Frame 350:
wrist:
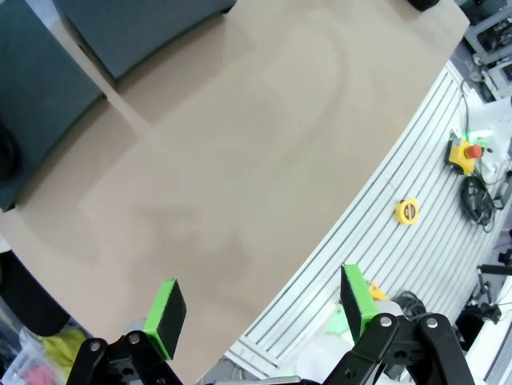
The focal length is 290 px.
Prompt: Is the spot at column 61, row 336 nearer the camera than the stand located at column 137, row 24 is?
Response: no

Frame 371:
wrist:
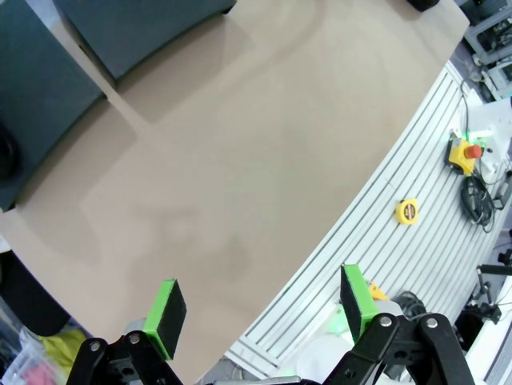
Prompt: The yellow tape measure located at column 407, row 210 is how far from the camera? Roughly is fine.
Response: about 64cm

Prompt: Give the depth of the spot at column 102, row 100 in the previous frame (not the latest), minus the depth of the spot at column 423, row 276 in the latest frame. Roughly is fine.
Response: -29cm

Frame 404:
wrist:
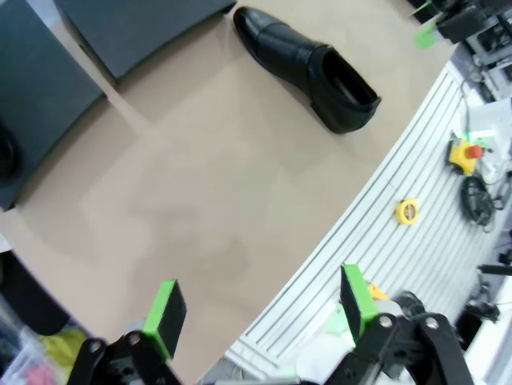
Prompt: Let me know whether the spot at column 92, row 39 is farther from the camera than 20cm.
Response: yes

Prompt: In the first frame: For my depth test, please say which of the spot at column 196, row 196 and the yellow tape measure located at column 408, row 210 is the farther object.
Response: the yellow tape measure located at column 408, row 210

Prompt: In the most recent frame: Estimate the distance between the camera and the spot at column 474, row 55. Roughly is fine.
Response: about 186cm

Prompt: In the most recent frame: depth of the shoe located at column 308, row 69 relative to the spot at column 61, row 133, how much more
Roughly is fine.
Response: about 7cm

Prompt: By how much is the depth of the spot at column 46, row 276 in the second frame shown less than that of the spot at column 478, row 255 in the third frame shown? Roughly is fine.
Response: 38cm

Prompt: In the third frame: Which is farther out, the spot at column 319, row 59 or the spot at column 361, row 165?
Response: the spot at column 361, row 165

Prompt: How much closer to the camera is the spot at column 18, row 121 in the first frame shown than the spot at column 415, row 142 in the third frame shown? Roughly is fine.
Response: 40cm

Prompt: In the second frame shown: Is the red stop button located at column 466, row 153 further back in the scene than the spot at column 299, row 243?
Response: yes

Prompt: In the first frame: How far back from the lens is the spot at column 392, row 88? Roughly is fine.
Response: about 50cm

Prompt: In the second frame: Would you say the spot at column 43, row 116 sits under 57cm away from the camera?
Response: yes

